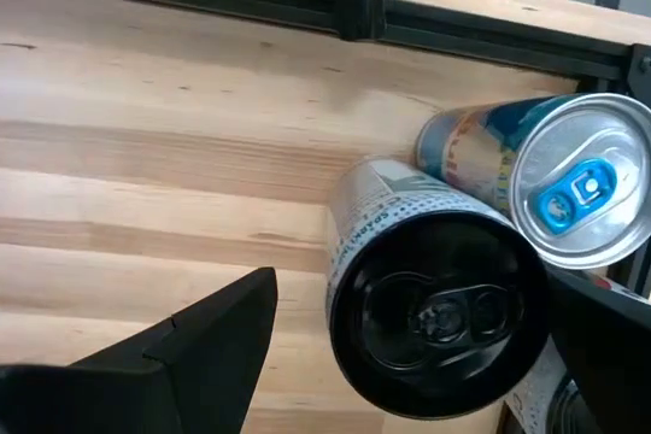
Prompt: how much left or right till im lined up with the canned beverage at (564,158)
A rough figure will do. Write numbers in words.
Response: four centimetres to the right

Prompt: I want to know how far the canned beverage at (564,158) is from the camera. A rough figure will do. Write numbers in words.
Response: eleven centimetres

